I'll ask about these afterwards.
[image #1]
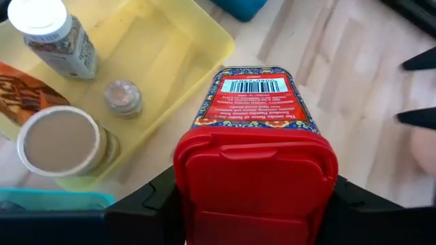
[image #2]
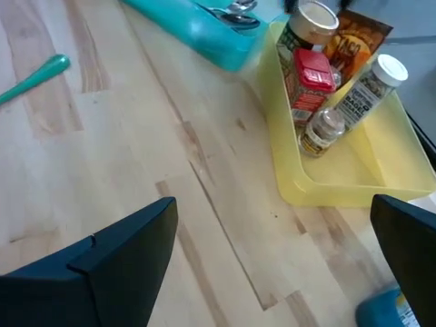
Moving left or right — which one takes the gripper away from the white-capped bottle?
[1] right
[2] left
[2] left
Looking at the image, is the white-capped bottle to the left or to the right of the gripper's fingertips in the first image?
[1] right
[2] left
[2] left
